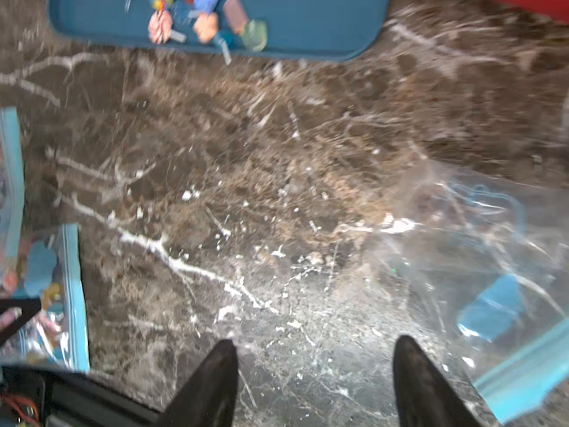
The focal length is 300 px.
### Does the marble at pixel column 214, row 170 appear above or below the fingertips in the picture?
The marble at pixel column 214, row 170 appears above the fingertips in the picture.

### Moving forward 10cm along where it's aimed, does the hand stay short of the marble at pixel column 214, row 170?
yes

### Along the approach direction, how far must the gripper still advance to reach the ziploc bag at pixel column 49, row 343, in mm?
The ziploc bag at pixel column 49, row 343 is 165mm ahead.

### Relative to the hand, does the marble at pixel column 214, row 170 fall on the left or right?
The answer is left.

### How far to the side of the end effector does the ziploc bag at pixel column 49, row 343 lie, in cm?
Roughly 30.9cm to the left for the ziploc bag at pixel column 49, row 343.

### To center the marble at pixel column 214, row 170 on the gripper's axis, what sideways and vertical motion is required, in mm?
To line the gripper up with the marble at pixel column 214, row 170 in its own frame, it should move 100mm to the left and 31mm down.

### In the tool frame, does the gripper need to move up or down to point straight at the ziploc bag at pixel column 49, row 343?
To aim directly at the ziploc bag at pixel column 49, row 343, the end effector must shift, in its own frame, down.

